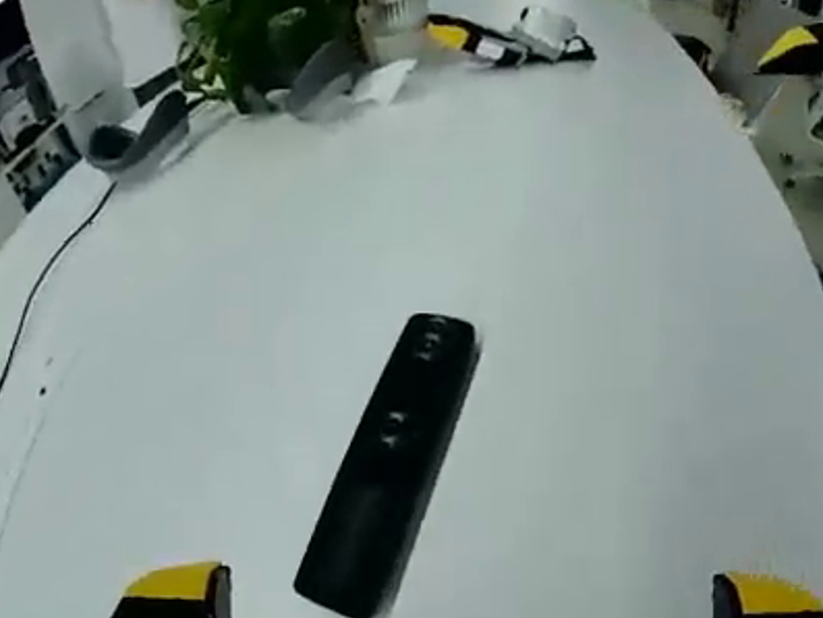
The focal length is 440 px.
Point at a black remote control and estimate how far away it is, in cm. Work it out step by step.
Pixel: (382, 486)
Endpoints: (349, 446), (434, 480)
Size in the image = √((434 − 349)² + (480 − 446)²) = 92 px
Real size ≈ 4.0 cm
Depth = focal length × real size ÷ size in the image = 440 × 4.0 ÷ 92 = 19.1 cm
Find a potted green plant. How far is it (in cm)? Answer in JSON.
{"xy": [249, 42], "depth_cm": 37.5}
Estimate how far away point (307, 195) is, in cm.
32.3
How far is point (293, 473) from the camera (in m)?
0.192
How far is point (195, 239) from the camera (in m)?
0.308
